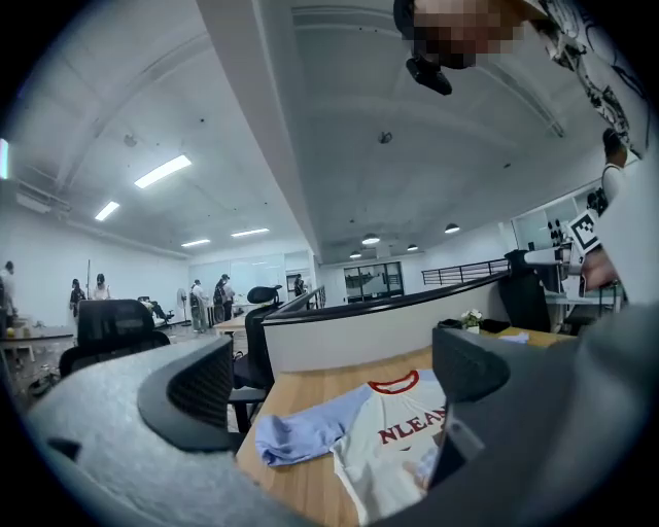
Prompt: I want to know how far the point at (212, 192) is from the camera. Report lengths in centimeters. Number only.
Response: 309.5

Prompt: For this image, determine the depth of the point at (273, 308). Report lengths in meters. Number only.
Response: 1.093

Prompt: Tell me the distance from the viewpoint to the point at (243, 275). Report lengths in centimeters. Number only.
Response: 488.6

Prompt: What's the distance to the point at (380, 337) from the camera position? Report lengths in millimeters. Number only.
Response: 655

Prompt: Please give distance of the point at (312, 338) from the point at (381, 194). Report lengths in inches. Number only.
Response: 173.4

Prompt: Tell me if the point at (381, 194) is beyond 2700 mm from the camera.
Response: Yes

